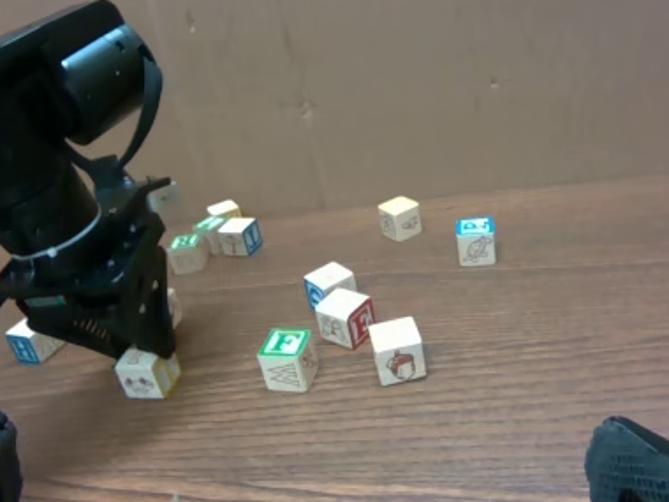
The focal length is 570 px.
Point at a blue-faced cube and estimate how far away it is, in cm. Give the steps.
Pixel: (472, 228)
Edge pixels: (476, 217), (476, 265)
Span in the image = 265 - 217 = 48 px
Actual span: about 4.0 cm
Depth = focal length * actual span / span in the image = 570 * 4.0 / 48 = 47.5 cm
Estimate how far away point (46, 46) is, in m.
0.30
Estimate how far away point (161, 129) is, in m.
0.66
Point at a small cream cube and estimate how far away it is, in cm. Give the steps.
Pixel: (398, 212)
Edge pixels: (396, 197), (403, 240)
Span in the image = sqrt((403 - 396)^2 + (240 - 197)^2) = 44 px
Actual span: about 4.2 cm
Depth = focal length * actual span / span in the image = 570 * 4.2 / 44 = 54.4 cm
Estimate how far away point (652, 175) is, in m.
0.57
